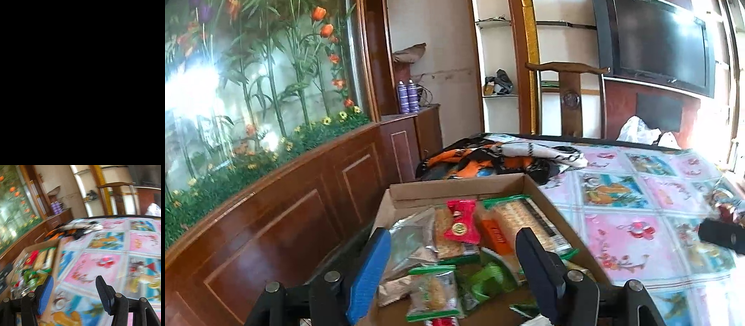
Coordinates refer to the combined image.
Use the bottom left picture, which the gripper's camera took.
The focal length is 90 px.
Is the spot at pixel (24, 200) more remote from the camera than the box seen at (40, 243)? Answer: Yep
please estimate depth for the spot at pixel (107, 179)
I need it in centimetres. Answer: 109.3cm
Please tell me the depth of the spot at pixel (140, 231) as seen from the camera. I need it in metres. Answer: 0.315m
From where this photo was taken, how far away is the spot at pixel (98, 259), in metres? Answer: 0.257m
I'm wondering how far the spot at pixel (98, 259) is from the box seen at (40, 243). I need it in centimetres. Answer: 25.2cm
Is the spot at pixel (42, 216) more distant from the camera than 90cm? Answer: Yep
